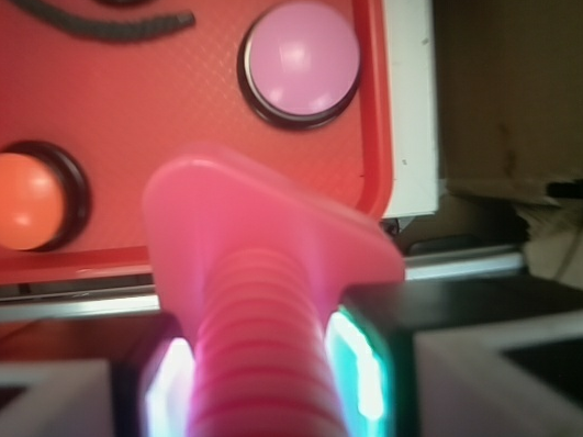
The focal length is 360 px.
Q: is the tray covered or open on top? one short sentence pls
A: The tray is open on top.
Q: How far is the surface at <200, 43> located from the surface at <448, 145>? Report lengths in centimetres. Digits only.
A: 20.5
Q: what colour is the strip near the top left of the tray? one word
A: Grey
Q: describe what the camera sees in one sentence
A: A pink ribbed gripper finger is in the foreground over a red tray holding round dark-rimmed pieces with pink and orange tops and a dark grey strip.
